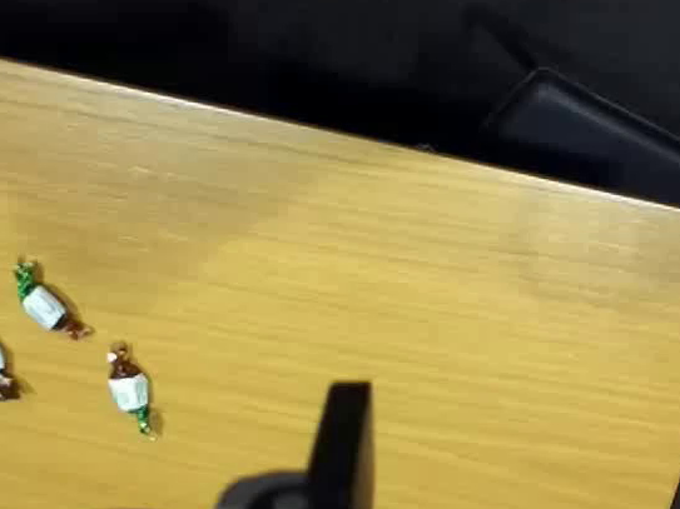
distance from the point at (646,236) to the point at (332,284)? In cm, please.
18.9 cm
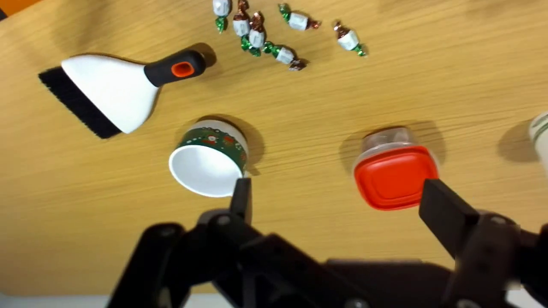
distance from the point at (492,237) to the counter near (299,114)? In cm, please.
41.5 cm
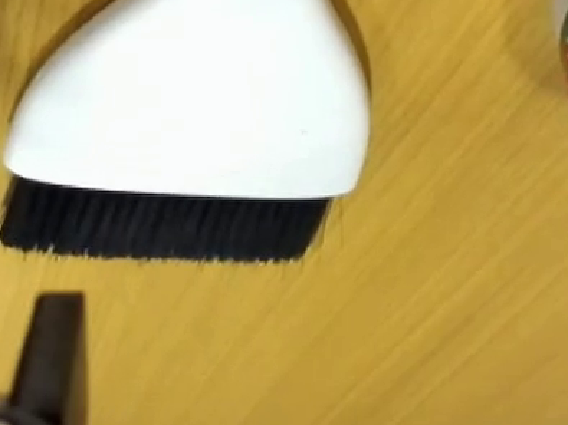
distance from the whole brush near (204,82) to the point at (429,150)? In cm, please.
13.7 cm
